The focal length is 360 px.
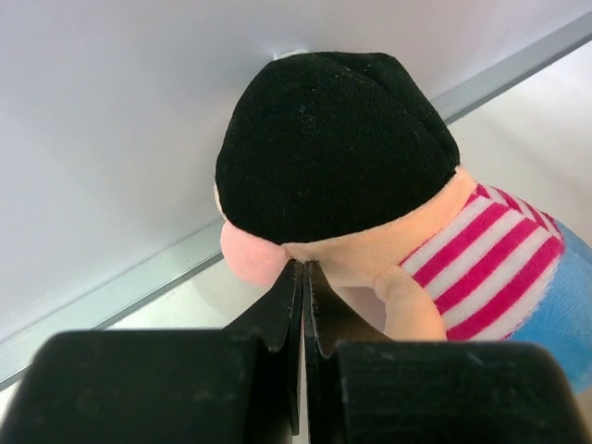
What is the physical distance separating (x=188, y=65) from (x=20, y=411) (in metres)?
0.122

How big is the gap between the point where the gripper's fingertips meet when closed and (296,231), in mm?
16

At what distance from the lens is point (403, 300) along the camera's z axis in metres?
0.138

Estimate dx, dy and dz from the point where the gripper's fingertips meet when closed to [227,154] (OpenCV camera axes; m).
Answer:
(-0.032, -0.048, 0.004)

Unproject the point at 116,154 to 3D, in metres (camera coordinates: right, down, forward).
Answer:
(-0.071, -0.026, 0.137)

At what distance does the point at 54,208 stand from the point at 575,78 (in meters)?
0.338

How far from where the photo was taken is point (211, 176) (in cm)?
17.9

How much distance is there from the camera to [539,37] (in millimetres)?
284

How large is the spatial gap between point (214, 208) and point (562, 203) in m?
0.203

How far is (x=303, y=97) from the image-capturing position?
0.148 m

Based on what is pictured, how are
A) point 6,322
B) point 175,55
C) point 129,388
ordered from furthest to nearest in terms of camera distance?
point 6,322, point 175,55, point 129,388

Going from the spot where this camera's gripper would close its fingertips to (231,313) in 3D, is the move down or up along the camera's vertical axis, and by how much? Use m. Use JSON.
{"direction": "down", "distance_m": 0.026}

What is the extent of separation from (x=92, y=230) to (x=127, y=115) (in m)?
0.060

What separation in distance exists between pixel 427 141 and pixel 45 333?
7.82 inches

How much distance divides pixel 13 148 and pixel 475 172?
227 mm

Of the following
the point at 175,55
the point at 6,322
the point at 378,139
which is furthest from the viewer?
the point at 6,322

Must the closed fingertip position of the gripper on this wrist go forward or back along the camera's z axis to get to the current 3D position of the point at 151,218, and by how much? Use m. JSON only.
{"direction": "forward", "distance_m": 0.026}

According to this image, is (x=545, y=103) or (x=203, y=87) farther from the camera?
(x=545, y=103)

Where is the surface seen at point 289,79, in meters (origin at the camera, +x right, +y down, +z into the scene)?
(-0.004, -0.060, 0.150)

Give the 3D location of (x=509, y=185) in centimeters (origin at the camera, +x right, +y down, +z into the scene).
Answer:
(12.6, -2.3, 21.7)

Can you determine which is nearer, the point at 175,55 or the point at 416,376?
the point at 416,376

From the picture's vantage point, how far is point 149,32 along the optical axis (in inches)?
4.38

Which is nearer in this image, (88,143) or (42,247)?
(88,143)

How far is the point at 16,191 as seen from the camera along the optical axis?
12.4cm

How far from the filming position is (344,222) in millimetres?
147

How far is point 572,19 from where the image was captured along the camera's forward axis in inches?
11.61

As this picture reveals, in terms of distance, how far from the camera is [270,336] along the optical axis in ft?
0.239
